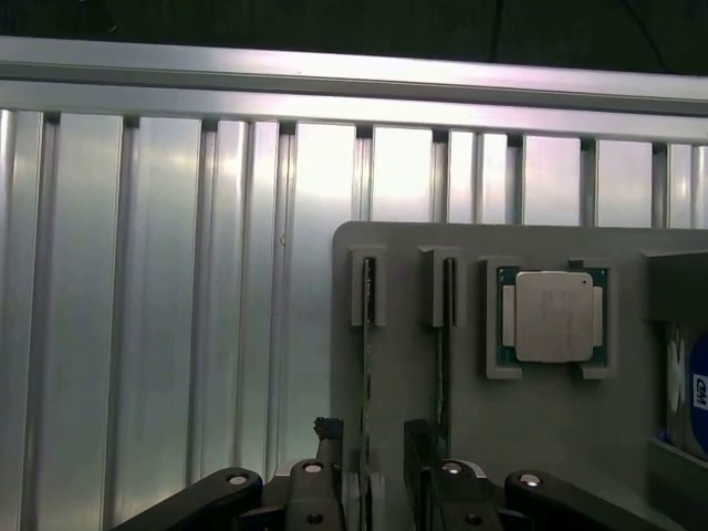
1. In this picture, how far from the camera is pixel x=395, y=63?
Looks like 23 cm.
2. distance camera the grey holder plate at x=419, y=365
I'd estimate 21 cm.
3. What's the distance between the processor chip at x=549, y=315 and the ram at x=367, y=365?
I get 9 cm.
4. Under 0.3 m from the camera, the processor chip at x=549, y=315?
Yes
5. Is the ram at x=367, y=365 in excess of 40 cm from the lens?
No
